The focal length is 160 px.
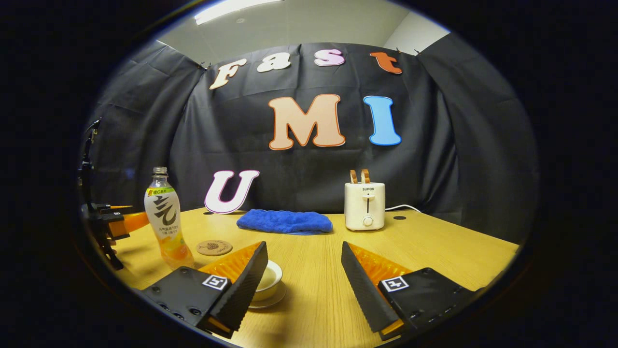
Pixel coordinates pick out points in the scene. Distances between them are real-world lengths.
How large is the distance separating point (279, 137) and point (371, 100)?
55.1 centimetres

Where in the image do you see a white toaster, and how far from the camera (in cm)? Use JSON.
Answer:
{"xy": [365, 205], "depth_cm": 44.5}

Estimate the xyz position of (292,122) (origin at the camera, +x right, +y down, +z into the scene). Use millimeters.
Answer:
(-89, -329, 760)

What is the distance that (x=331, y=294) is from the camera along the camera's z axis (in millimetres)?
170

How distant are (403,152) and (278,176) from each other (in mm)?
657

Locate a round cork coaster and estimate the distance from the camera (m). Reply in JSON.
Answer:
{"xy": [214, 248], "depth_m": 0.301}

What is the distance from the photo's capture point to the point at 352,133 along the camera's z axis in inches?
28.44

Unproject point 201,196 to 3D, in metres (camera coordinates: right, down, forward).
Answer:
(-0.692, 0.134, 0.810)

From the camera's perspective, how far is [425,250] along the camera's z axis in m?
0.250

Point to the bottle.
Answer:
(164, 222)

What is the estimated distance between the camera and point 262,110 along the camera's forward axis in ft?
2.599

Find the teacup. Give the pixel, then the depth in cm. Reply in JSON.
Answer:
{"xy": [270, 279], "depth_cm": 14.9}

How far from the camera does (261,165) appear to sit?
0.801 meters

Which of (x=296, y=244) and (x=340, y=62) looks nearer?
(x=296, y=244)

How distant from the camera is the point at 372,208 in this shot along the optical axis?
439 mm

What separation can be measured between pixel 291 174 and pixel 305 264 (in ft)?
1.847

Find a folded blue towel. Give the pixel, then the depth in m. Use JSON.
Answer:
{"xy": [285, 222], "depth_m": 0.516}

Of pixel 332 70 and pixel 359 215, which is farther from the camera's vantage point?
pixel 332 70

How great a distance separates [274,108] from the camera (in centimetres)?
77.7

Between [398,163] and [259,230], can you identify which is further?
[398,163]

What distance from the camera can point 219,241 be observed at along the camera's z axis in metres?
0.351

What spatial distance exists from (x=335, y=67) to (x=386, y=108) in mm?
461
